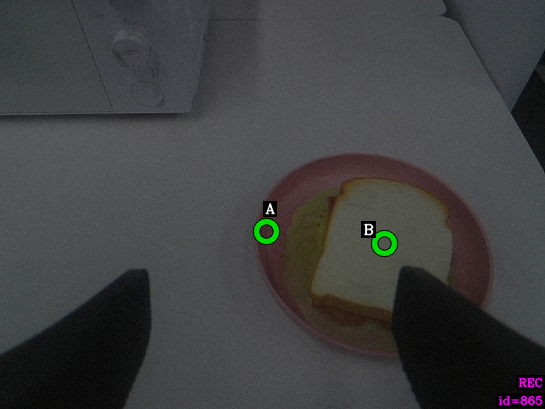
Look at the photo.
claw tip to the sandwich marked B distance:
26 cm
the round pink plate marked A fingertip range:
28 cm
